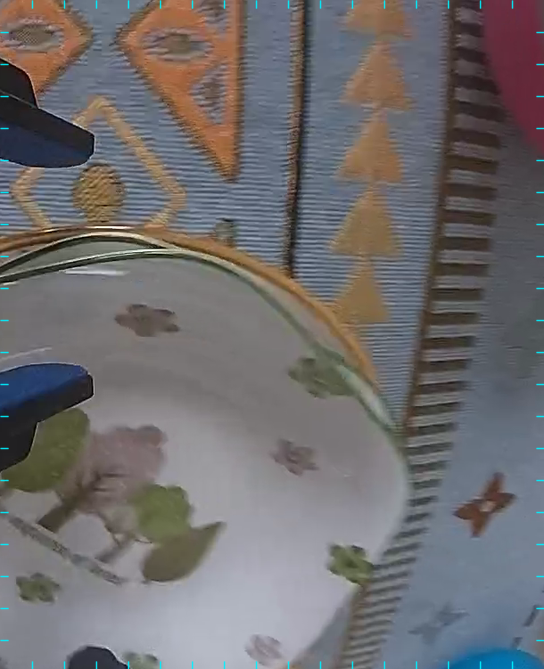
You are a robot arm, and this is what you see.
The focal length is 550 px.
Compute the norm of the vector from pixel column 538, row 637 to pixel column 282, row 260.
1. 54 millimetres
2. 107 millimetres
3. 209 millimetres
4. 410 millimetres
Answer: 4. 410 millimetres
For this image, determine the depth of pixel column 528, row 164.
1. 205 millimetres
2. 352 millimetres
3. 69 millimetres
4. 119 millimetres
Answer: 1. 205 millimetres
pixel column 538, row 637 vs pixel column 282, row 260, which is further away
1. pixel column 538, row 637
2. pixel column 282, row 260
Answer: 1. pixel column 538, row 637
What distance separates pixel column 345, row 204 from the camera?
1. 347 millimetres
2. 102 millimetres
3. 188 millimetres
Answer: 3. 188 millimetres
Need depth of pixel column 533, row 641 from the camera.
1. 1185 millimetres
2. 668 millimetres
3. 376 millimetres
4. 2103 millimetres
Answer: 3. 376 millimetres
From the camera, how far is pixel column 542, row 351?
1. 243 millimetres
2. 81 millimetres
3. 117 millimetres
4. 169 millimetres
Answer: 1. 243 millimetres
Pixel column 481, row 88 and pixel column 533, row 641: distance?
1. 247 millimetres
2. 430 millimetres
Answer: 2. 430 millimetres
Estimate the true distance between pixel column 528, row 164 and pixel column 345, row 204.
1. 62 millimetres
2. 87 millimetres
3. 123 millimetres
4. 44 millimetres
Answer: 2. 87 millimetres
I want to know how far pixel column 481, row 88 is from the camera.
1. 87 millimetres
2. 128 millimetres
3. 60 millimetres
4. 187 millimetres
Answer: 4. 187 millimetres
